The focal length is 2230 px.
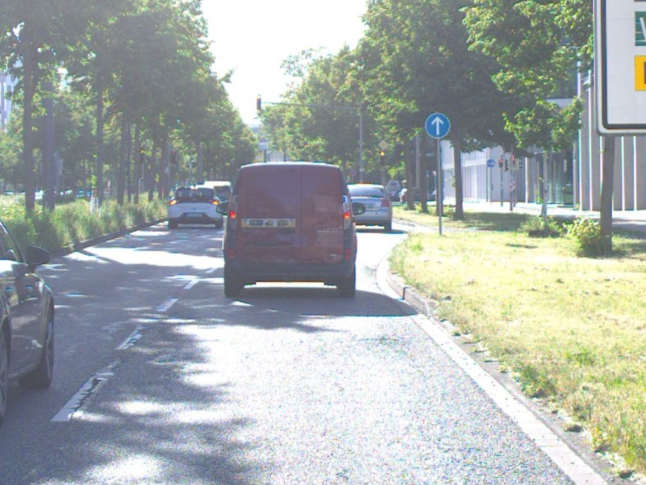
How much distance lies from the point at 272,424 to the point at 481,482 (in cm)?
296

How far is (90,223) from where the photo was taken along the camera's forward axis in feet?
167

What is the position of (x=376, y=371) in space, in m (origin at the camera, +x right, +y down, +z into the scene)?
(0.44, 1.06, 18.49)

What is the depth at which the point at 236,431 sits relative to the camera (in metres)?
14.1

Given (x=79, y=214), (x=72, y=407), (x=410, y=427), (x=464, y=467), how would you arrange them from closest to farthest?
(x=464, y=467) < (x=410, y=427) < (x=72, y=407) < (x=79, y=214)

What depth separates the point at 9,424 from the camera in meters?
13.1

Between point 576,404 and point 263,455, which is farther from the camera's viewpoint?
point 576,404

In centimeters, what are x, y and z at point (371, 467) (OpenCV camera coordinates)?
(27, 124, 1237)

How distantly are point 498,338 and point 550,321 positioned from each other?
179 cm

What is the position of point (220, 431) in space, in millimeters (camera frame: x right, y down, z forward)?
(-644, 1188, 14092)

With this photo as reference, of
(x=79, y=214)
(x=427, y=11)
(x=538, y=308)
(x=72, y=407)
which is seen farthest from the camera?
(x=427, y=11)

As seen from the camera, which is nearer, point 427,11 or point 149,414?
point 149,414

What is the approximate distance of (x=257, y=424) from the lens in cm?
1455

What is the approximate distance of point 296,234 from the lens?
2842 centimetres

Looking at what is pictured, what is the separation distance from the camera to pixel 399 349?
68.2ft

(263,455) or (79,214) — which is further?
(79,214)

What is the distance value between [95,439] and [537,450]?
2703 millimetres

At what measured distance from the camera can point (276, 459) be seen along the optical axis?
12711 millimetres

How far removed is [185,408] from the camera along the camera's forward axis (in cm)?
1563

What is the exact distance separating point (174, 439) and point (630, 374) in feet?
15.9

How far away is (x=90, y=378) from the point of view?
17805 mm

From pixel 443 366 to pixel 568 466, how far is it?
21.3ft

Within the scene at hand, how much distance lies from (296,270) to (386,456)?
15625 mm
